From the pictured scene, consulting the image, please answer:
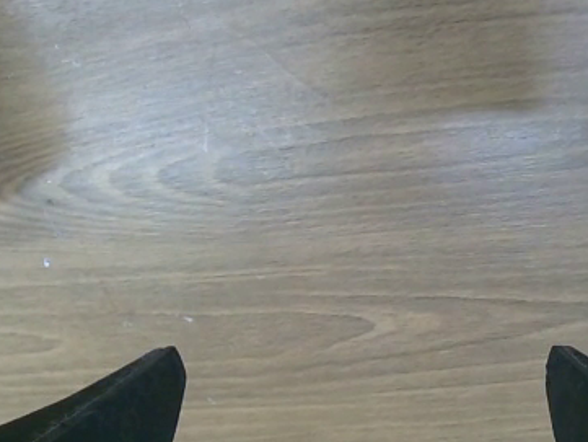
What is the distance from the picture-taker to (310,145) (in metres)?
0.240

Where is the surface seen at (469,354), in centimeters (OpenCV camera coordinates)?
(7.6, 5.8, 26.8)

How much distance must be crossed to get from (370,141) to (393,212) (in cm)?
3.0

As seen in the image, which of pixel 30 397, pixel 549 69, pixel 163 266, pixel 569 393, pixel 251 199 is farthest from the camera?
pixel 30 397

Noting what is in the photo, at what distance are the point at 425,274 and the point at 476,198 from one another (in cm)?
3.9

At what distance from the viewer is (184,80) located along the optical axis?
9.41 inches

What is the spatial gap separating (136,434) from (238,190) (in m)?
0.141

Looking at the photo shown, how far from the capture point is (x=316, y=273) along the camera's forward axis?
0.869 ft

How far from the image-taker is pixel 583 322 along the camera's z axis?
24.8cm

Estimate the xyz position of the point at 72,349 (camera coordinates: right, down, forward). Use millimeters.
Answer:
(-103, 61, 314)

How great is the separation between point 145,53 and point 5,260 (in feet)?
0.393

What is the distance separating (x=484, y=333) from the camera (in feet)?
0.857

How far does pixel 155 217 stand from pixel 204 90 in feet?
0.194

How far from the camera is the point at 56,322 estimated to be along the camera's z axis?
1.008 feet

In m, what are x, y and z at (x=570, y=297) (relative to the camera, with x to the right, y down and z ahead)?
(0.112, 0.031, 0.245)

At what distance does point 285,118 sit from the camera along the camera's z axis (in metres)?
0.237

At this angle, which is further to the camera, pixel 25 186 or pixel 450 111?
pixel 25 186

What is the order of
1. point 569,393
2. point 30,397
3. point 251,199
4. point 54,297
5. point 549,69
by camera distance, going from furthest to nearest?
1. point 30,397
2. point 54,297
3. point 251,199
4. point 549,69
5. point 569,393

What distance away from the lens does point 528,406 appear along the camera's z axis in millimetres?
275

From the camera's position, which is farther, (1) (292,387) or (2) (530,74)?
(1) (292,387)

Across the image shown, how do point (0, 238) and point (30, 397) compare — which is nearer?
point (0, 238)

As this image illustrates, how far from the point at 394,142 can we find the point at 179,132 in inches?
3.15

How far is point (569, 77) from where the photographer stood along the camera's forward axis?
20.8 cm
